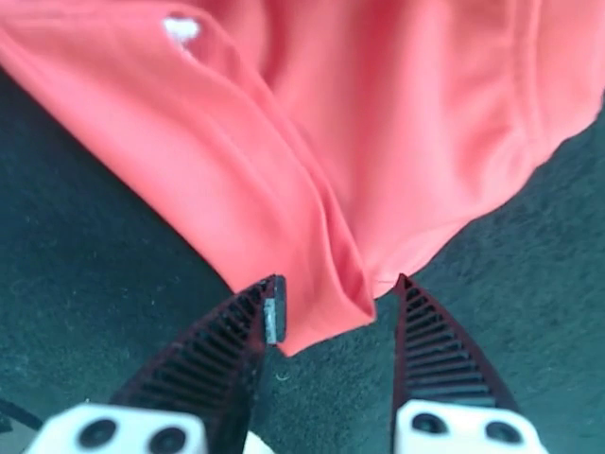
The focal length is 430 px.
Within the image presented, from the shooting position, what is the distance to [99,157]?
129 mm

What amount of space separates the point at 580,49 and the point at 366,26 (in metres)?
0.056

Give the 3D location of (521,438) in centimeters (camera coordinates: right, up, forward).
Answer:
(3.8, -3.7, 7.2)

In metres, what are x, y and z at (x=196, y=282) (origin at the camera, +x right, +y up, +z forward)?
(-0.036, -0.022, 0.154)

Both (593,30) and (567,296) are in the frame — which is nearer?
(593,30)

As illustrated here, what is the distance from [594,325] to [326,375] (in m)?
0.099

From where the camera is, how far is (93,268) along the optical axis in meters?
0.153

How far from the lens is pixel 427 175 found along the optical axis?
126mm

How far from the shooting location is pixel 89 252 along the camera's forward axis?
150mm

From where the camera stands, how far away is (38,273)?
154mm

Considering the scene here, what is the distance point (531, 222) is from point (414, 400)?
84 mm

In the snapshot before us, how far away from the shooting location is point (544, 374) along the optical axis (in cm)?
16.5

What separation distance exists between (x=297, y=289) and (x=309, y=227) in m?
0.022

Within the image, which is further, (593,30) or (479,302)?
(479,302)

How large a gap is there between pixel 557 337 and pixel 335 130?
112 millimetres

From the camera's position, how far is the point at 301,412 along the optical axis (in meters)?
0.178

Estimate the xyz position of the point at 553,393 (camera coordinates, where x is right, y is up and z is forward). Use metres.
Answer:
(0.100, -0.068, 0.169)

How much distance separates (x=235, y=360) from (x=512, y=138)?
0.095m

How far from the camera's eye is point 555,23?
110 millimetres

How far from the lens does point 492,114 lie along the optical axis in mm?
121
